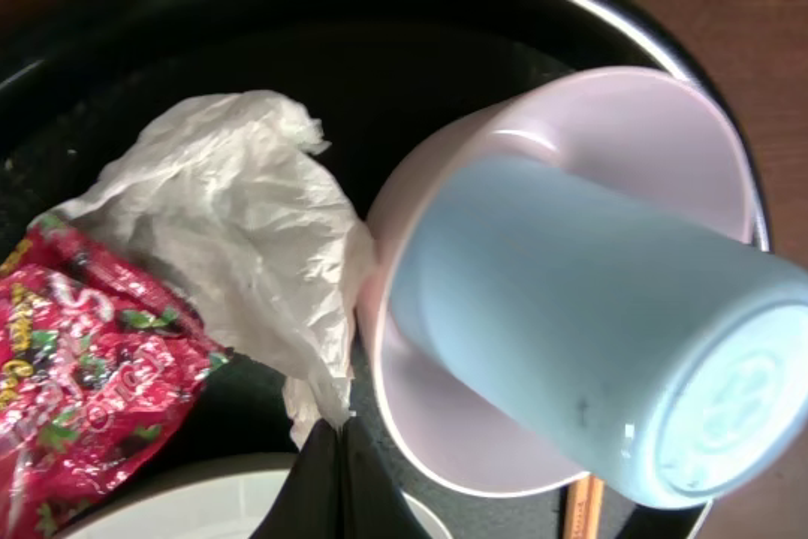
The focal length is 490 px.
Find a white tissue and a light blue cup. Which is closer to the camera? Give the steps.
White tissue: at (219, 208), depth: about 12.0 cm
Light blue cup: at (621, 324), depth: about 9.0 cm
Comparison: 9.0 < 12.0
Answer: light blue cup
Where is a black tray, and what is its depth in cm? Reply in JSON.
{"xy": [0, 141], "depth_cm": 10.9}
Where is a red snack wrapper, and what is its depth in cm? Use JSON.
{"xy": [56, 394], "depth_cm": 11.8}
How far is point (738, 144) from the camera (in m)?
0.12
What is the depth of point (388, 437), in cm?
18.5
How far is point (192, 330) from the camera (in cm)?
12.3
